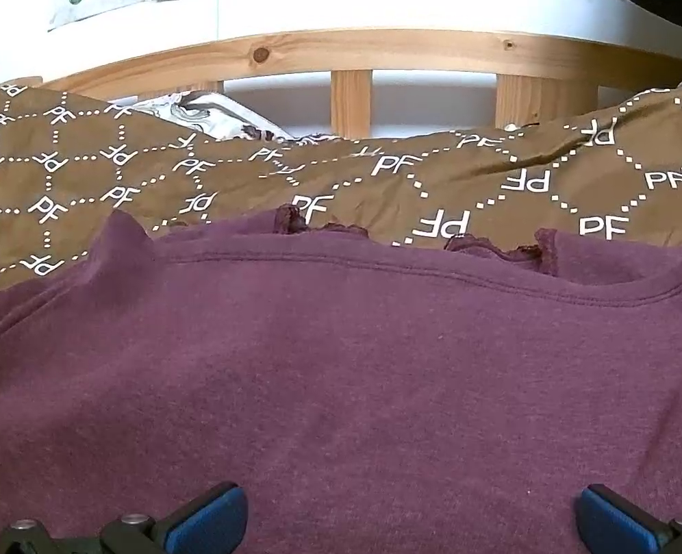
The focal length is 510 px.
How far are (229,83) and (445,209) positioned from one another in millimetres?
392

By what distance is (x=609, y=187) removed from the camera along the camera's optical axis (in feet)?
1.013

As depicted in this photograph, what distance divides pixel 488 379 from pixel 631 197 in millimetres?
200

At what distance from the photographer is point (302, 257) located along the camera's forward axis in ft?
0.918

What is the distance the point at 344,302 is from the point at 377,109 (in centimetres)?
40.7

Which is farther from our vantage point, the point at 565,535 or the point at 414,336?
the point at 414,336

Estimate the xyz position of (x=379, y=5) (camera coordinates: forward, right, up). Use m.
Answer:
(0.579, 0.035, 0.343)

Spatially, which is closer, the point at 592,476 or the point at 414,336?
the point at 592,476

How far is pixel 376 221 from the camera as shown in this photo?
330 mm

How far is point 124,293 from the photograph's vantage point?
267mm

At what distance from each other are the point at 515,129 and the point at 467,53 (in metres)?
0.186

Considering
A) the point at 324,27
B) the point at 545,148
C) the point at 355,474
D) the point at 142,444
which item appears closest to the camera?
the point at 355,474

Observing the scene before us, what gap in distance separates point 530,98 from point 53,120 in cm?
51.7

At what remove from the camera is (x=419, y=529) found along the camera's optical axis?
123mm

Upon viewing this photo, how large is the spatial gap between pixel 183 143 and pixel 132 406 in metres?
0.381

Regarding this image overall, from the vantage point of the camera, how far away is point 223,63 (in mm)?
579

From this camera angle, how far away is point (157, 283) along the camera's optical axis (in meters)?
0.276

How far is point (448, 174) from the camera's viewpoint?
1.137 feet

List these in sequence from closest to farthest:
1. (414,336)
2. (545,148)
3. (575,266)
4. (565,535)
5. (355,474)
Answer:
(565,535)
(355,474)
(414,336)
(575,266)
(545,148)

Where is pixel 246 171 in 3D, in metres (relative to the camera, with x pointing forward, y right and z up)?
(0.437, -0.083, 0.093)

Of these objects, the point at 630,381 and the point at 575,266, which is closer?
the point at 630,381

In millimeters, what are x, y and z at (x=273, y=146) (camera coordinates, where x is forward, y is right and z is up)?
(486, -67, 127)

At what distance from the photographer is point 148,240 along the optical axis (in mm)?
316
